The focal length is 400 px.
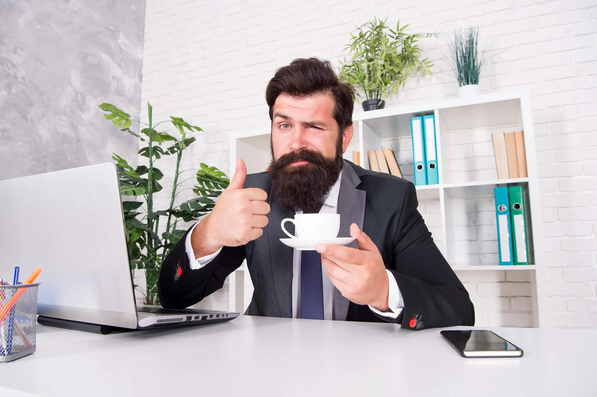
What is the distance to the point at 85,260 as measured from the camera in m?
0.76

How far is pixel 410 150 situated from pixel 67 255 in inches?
81.3

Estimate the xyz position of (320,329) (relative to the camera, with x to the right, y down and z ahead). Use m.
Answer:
(0.05, 0.27, 0.84)

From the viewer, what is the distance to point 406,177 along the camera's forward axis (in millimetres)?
2432

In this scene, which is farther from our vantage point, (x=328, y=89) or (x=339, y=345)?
(x=328, y=89)

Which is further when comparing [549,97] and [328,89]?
[549,97]

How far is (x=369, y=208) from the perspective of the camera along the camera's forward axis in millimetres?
1354

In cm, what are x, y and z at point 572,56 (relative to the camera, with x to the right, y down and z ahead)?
(148, -77, 217)

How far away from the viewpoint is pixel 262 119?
118 inches

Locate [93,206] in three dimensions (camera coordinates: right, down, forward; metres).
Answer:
(-0.37, 0.01, 0.72)

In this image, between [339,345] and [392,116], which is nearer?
[339,345]

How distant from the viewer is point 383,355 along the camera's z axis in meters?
0.62

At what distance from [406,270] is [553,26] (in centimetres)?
188

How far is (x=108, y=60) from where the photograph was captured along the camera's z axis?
3168 mm

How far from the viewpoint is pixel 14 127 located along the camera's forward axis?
2439 mm

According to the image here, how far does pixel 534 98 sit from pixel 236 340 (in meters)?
2.21

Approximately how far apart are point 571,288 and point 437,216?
0.74m

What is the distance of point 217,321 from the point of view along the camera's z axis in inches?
36.9

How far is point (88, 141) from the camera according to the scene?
9.68 feet

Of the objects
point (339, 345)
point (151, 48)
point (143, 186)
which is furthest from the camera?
point (151, 48)

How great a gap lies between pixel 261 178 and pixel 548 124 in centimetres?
165

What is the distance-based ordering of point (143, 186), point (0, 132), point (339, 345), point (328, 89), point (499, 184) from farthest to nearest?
point (143, 186) → point (0, 132) → point (499, 184) → point (328, 89) → point (339, 345)

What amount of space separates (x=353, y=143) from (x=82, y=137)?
1948 mm
